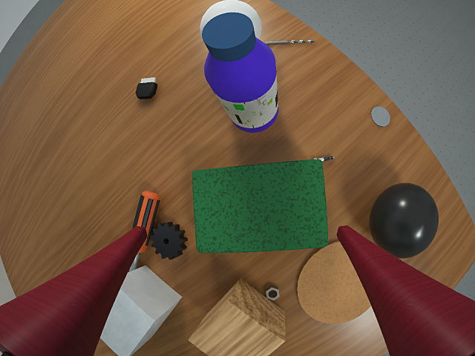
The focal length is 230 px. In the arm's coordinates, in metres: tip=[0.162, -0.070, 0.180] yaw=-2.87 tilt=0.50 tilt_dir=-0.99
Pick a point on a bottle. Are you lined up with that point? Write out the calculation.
Bottle: at (241, 72)
Where the gripper would land: (260, 219)
Error right in the image ≈ -0.004 m
Error up in the image ≈ 0.093 m
Image right, in the arm's axes = (cos(yaw), sin(yaw)) = (cos(-2.87), sin(-2.87)) = (-0.963, -0.268)
Image up, in the arm's axes = (-sin(yaw), cos(yaw)) = (0.268, -0.963)
Move = error right × image right + error up × image up = -0.004 × (-0.963, -0.268) + 0.093 × (0.268, -0.963) = (0.029, -0.088) m
Target = tip + move = (0.162, -0.070) + (0.029, -0.088) = (0.191, -0.158) m
Length of the move = √(0.029² + (-0.088)²) = 0.093 m
Lined up (within 0.02 m)? 0.093 ≥ 0.02, so no
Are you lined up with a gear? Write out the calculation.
Gear: at (173, 237)
Where the gripper would land: (260, 219)
Error right in the image ≈ -0.090 m
Error up in the image ≈ -0.023 m
Image right, in the arm's axes = (cos(yaw), sin(yaw)) = (cos(-2.87), sin(-2.87)) = (-0.963, -0.268)
Image up, in the arm's axes = (-sin(yaw), cos(yaw)) = (0.268, -0.963)
Move = error right × image right + error up × image up = -0.090 × (-0.963, -0.268) + (-0.023) × (0.268, -0.963) = (0.081, 0.046) m
Target = tip + move = (0.162, -0.070) + (0.081, 0.046) = (0.243, -0.024) m
Length of the move = √(0.081² + 0.046²) = 0.093 m
Lined up (within 0.02 m)? 0.093 ≥ 0.02, so no
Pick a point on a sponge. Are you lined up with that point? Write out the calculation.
Sponge: at (260, 208)
Where the gripper would land: (260, 219)
Error right in the image ≈ 0.000 m
Error up in the image ≈ 0.009 m
Image right, in the arm's axes = (cos(yaw), sin(yaw)) = (cos(-2.87), sin(-2.87)) = (-0.963, -0.268)
Image up, in the arm's axes = (-sin(yaw), cos(yaw)) = (0.268, -0.963)
Move = error right × image right + error up × image up = 0.000 × (-0.963, -0.268) + 0.009 × (0.268, -0.963) = (0.002, -0.009) m
Target = tip + move = (0.162, -0.070) + (0.002, -0.009) = (0.164, -0.079) m
Length of the move = √(0.002² + (-0.009)²) = 0.009 m
Lined up (within 0.02 m)? 0.009 < 0.02, so yes
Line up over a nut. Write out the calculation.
Nut: at (269, 295)
Where the gripper would land: (260, 219)
Error right in the image ≈ 0.007 m
Error up in the image ≈ -0.080 m
Image right, in the arm's axes = (cos(yaw), sin(yaw)) = (cos(-2.87), sin(-2.87)) = (-0.963, -0.268)
Image up, in the arm's axes = (-sin(yaw), cos(yaw)) = (0.268, -0.963)
Move = error right × image right + error up × image up = 0.007 × (-0.963, -0.268) + (-0.080) × (0.268, -0.963) = (-0.028, 0.075) m
Target = tip + move = (0.162, -0.070) + (-0.028, 0.075) = (0.134, 0.005) m
Length of the move = √((-0.028)² + 0.075²) = 0.080 m
Lined up before the move (within 0.02 m)? 0.080 ≥ 0.02, so no
